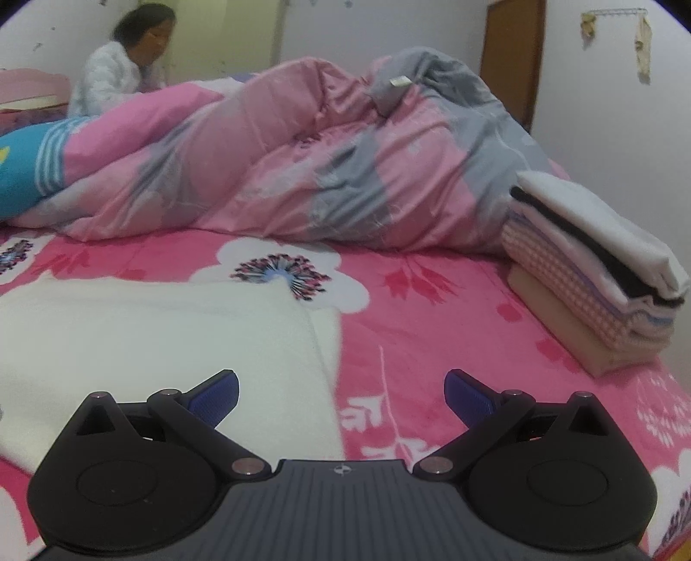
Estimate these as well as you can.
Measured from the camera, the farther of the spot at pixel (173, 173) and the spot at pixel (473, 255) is the spot at pixel (473, 255).
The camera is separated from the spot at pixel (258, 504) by 4.6 cm.
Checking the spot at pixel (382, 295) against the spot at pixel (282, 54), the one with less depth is the spot at pixel (382, 295).
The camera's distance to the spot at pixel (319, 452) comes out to 18.8 cm.
